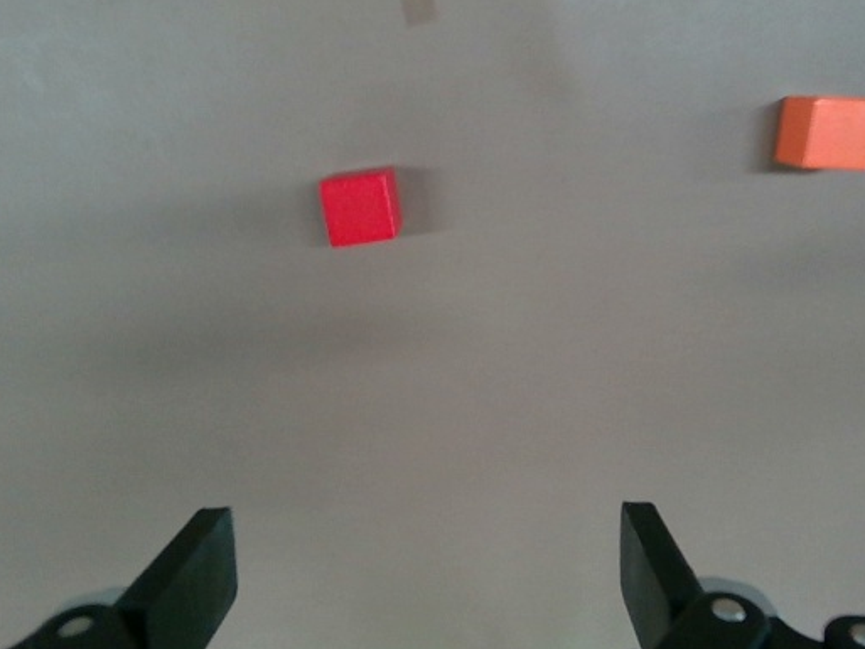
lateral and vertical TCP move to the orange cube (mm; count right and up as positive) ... [+256, +133]
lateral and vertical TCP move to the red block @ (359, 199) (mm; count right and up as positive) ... [-70, +86]
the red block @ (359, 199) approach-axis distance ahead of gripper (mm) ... 308
